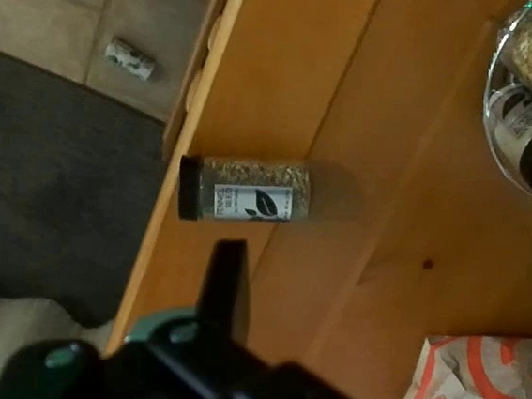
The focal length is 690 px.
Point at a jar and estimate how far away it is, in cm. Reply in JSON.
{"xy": [229, 189], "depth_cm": 45.6}
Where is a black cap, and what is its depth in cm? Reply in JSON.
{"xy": [191, 163], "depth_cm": 46.5}
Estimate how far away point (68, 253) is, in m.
1.582
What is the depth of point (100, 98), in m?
1.410
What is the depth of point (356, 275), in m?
0.553
